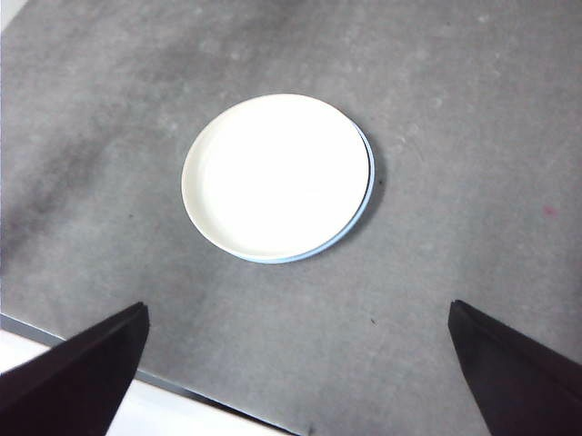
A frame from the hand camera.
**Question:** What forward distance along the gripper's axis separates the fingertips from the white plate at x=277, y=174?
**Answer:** 349 millimeters.

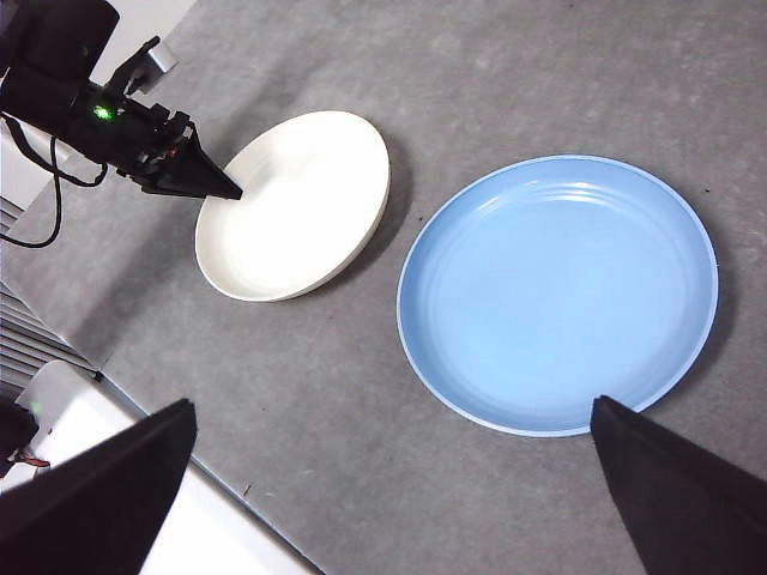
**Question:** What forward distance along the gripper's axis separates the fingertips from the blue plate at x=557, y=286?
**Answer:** 234 millimeters.

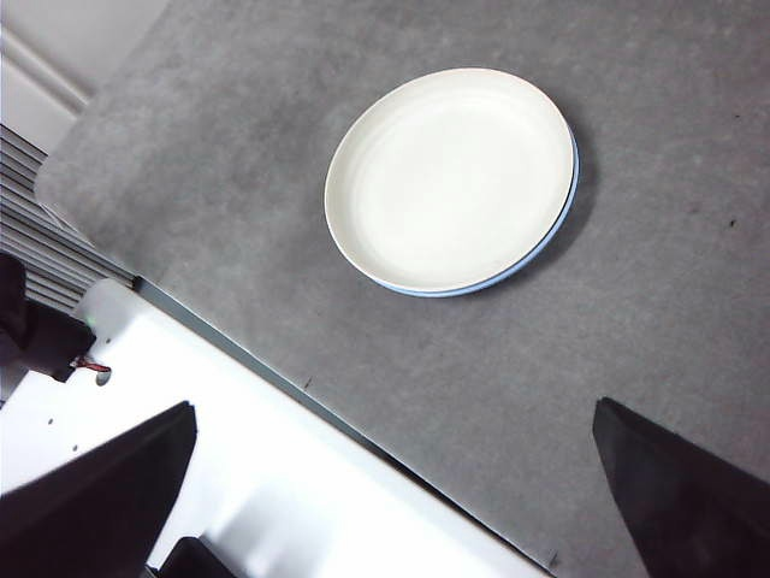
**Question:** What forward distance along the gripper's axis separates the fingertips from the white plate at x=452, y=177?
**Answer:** 354 millimeters.

